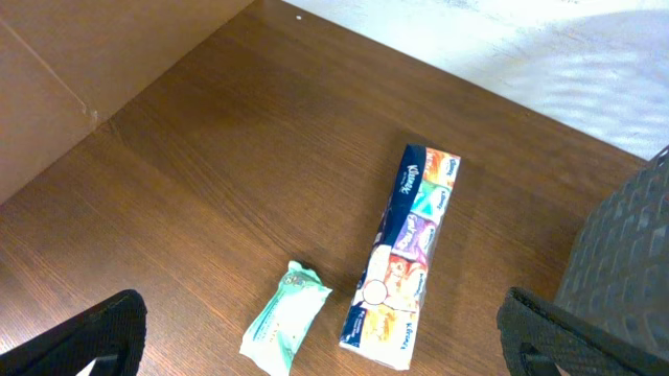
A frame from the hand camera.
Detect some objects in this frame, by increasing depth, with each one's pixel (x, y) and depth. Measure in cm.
- dark gray basket: [616, 279]; 28.1 cm
- colorful candy packet: [381, 323]; 35.2 cm
- colorful candy packet: [273, 339]; 35.7 cm
- cardboard box: [67, 67]; 47.3 cm

